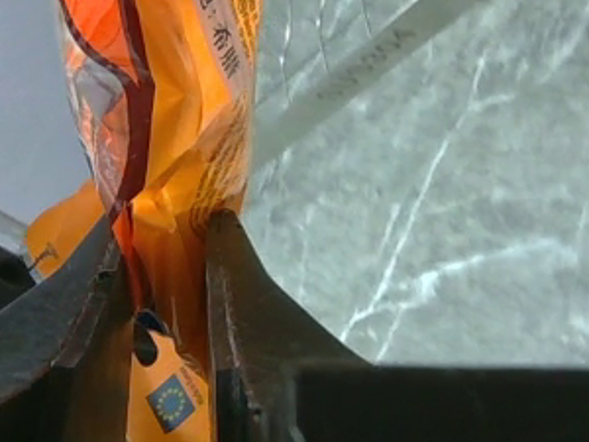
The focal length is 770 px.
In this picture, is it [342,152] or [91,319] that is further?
[342,152]

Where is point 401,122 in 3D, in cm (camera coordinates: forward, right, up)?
(42.9, 5.8, 5.4)

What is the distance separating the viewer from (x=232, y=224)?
133mm

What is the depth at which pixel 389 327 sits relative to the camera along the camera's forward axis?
442 mm

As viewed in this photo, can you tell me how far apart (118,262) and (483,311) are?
11.74 inches

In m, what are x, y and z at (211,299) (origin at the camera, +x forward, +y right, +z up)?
(0.101, -0.011, -0.010)

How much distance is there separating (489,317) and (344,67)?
136 mm

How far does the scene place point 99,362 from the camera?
88 mm

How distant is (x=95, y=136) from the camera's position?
0.370ft

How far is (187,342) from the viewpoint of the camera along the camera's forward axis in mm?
133

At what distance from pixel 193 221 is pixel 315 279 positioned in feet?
1.255

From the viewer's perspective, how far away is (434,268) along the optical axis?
1.352ft

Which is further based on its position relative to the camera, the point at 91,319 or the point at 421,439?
the point at 91,319

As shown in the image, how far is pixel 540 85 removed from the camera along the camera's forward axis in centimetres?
35.2

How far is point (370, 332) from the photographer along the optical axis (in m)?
0.458

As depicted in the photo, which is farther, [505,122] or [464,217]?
[464,217]

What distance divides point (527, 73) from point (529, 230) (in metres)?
0.071

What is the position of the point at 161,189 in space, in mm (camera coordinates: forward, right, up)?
(116, -20, 5)

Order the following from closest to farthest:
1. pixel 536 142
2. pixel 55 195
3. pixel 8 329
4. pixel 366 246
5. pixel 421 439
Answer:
1. pixel 421 439
2. pixel 8 329
3. pixel 536 142
4. pixel 366 246
5. pixel 55 195

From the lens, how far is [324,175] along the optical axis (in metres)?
0.490

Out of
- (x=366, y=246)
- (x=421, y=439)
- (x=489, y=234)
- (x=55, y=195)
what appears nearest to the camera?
(x=421, y=439)

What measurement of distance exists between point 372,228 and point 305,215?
0.223 feet

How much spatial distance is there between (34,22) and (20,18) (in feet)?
0.043
